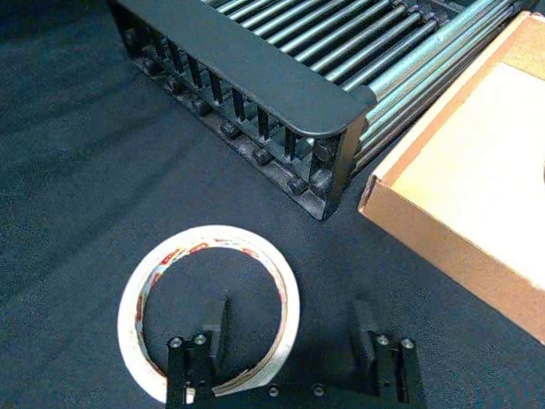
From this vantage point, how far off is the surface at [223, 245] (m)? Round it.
approximately 0.21 meters
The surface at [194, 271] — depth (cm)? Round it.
approximately 20 centimeters
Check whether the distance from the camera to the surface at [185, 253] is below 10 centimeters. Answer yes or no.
no
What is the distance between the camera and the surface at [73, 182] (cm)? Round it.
approximately 24 centimeters
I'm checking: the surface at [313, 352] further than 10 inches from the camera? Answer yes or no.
no
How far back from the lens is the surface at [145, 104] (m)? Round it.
approximately 0.27 meters
